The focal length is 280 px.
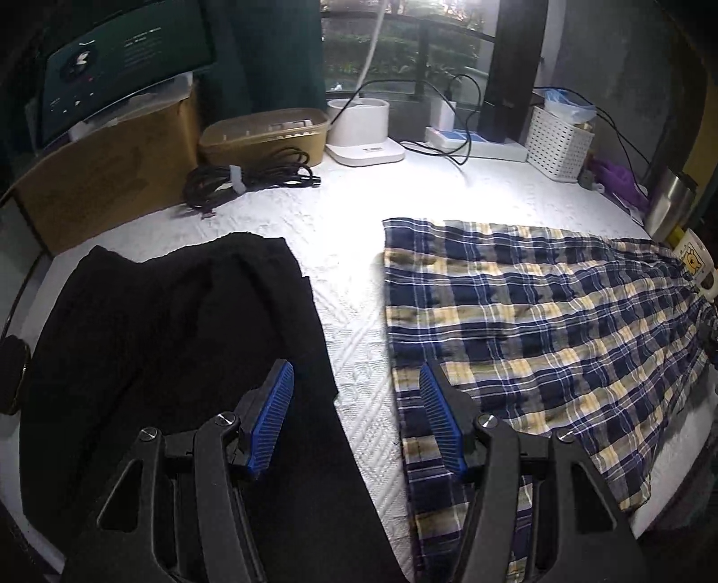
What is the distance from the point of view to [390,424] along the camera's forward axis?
0.145 m

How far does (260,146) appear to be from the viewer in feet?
0.875

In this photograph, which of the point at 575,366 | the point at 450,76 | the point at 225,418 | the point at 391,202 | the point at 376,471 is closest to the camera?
the point at 225,418

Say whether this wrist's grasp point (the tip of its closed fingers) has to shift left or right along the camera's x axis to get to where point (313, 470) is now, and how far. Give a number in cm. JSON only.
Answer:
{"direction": "left", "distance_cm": 2.2}

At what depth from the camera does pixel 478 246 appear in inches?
8.52

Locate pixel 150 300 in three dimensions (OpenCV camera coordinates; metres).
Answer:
(-0.151, 0.002, 0.161)

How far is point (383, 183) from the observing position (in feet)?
0.991

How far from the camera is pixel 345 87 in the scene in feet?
1.025

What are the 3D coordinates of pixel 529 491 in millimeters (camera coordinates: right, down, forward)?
(97, 109, 104)

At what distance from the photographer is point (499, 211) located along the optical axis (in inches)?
11.21

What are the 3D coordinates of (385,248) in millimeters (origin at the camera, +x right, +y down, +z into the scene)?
(21, -36, 198)

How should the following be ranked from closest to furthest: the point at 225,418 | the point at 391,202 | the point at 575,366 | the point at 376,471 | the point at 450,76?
the point at 225,418 → the point at 376,471 → the point at 575,366 → the point at 391,202 → the point at 450,76

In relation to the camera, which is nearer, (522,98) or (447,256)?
(447,256)

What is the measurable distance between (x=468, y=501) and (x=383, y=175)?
1.083ft

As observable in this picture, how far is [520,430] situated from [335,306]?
148 mm

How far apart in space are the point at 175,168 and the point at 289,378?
0.271m

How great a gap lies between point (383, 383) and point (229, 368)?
3.56 inches

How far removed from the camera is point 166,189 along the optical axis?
0.800 feet

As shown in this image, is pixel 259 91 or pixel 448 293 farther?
pixel 259 91

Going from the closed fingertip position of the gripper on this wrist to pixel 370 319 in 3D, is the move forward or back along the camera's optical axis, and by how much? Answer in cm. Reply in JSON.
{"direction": "forward", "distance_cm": 5.8}

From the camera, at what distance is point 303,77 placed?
0.944 ft

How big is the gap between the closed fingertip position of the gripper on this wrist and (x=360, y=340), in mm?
48

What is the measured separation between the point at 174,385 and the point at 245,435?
9.8 cm

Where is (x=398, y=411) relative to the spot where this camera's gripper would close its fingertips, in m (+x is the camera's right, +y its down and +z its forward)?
(0.023, 0.029, 0.014)

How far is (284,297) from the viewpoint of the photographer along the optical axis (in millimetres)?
173

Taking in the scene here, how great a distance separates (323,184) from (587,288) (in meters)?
0.299

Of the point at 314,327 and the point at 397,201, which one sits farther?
the point at 397,201
